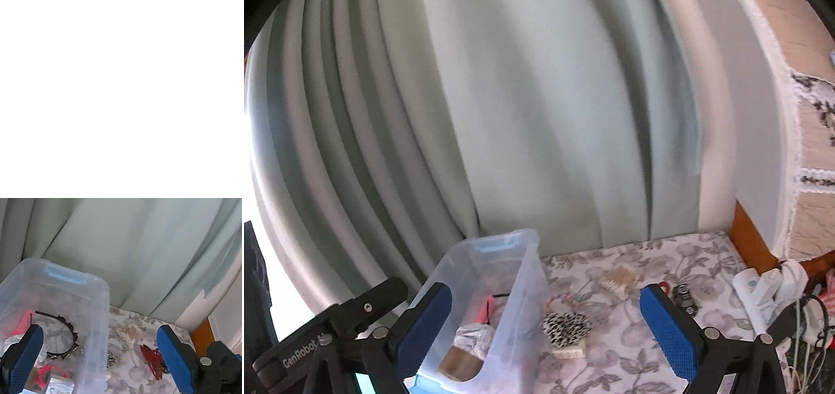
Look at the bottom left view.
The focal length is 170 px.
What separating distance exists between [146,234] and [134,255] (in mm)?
68

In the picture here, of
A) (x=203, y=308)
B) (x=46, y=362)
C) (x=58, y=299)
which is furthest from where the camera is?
(x=203, y=308)

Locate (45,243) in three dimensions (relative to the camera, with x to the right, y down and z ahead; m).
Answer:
(-0.197, -0.140, 0.405)

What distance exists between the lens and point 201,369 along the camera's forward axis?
74mm

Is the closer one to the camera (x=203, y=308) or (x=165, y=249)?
(x=165, y=249)

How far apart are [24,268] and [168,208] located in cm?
36.7

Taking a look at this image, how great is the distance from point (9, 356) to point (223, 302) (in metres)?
0.63

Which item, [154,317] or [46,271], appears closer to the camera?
[46,271]

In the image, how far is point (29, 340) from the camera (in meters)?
0.08

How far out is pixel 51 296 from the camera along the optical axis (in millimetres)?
511

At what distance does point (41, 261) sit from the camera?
363mm

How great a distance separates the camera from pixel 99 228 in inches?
14.89

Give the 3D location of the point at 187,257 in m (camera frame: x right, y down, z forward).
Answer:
(0.185, -0.100, 0.434)

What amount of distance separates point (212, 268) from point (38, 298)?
1.773 ft

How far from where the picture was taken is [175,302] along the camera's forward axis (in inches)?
22.46

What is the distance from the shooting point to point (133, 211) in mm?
360

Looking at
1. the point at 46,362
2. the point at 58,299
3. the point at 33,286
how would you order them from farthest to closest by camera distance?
the point at 58,299, the point at 33,286, the point at 46,362

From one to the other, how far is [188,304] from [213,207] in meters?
0.36

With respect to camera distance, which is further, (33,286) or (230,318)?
(230,318)

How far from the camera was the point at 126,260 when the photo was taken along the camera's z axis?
462mm

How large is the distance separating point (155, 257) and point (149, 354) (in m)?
0.28

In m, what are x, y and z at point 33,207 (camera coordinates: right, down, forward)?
(-0.216, -0.221, 0.345)

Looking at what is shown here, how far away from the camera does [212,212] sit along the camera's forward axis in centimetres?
34.9
